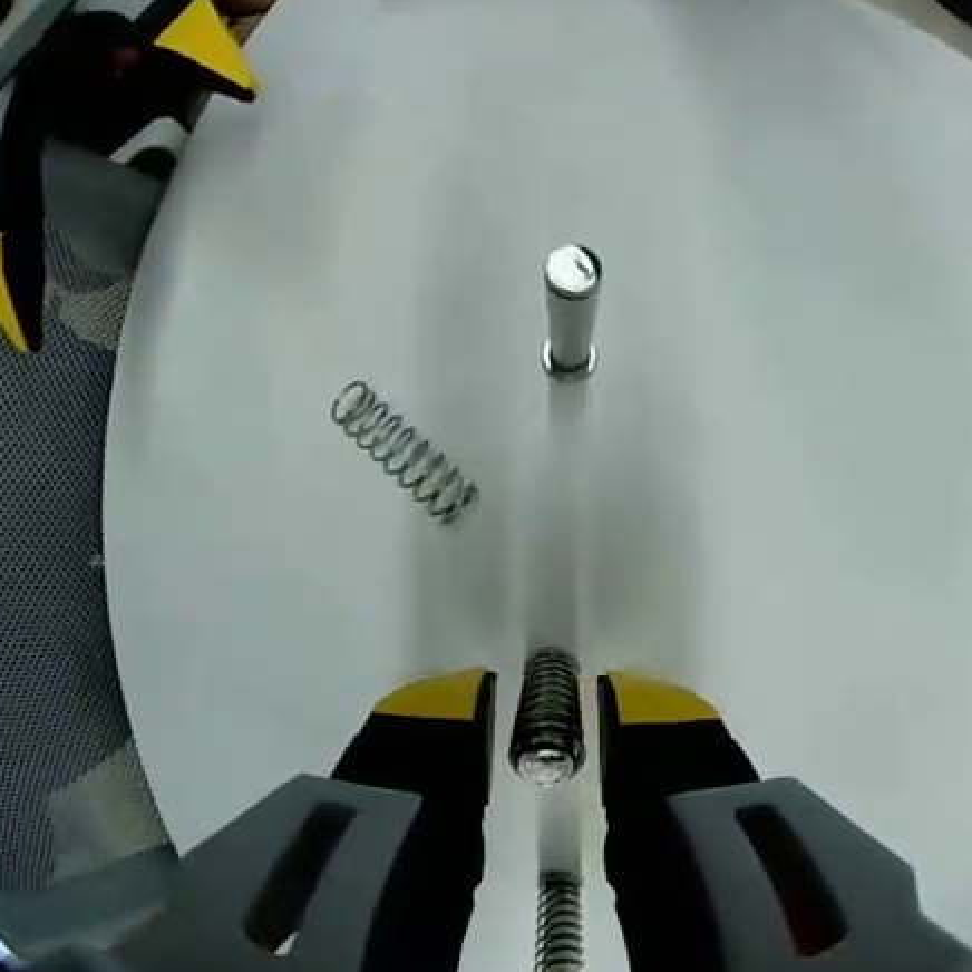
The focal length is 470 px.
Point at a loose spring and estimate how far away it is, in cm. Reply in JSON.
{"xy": [402, 449], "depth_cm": 14.7}
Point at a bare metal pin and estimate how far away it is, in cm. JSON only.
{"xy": [569, 310], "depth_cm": 9.8}
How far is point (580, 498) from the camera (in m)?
0.14
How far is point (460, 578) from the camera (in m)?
0.14
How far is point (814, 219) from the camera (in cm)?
14.7
